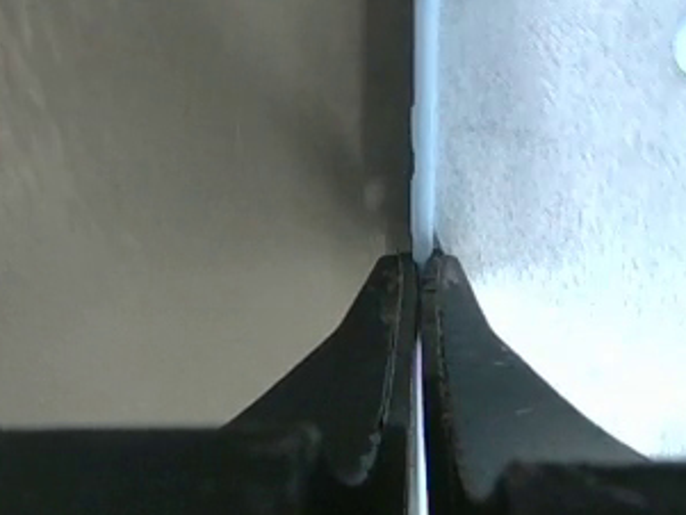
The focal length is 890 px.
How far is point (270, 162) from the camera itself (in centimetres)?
14.2

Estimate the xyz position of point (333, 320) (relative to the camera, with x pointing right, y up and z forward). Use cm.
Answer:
(-0.1, -1.1, 16.7)

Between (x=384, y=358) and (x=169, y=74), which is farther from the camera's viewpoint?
(x=169, y=74)

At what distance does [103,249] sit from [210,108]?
1.28 inches

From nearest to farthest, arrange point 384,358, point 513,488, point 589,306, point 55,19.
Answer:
point 513,488, point 384,358, point 55,19, point 589,306

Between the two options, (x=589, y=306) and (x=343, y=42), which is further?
(x=589, y=306)

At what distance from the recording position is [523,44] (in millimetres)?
123

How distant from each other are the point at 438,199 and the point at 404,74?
2.0 centimetres

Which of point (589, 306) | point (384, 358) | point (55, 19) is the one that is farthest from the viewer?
point (589, 306)

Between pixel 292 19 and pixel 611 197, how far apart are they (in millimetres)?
58

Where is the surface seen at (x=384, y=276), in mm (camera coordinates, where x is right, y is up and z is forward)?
(6, -3, 132)

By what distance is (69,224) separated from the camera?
145mm

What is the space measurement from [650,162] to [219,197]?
0.226 feet

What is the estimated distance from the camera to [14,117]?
13.2cm

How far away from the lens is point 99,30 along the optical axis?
12.4 centimetres

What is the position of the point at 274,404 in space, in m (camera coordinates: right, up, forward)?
(-0.006, -0.014, 0.088)

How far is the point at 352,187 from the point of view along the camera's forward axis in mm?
147

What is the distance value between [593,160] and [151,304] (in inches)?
3.11

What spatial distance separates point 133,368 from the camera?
169mm

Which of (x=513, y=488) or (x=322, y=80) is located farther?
(x=322, y=80)

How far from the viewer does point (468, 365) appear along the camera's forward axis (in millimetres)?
96

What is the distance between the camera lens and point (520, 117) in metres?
0.131

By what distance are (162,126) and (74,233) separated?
0.99 inches
